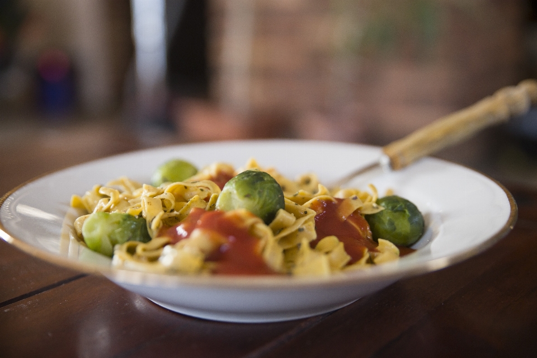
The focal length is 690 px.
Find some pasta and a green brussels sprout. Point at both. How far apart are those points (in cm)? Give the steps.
Pasta: pixel (239, 228), depth ~ 29.7 cm
Green brussels sprout: pixel (253, 194), depth ~ 31.4 cm
Difference in the image plane ~ 1.5 cm
Depth difference = 31.4 - 29.7 = 1.7 cm
Straight-line distance = sqrt(difference in the image plane**2 + depth difference**2) = sqrt(1.5**2 + 1.7**2) = 2.3 cm
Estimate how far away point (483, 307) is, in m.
0.306
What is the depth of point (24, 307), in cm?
30.7
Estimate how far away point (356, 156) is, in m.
0.461
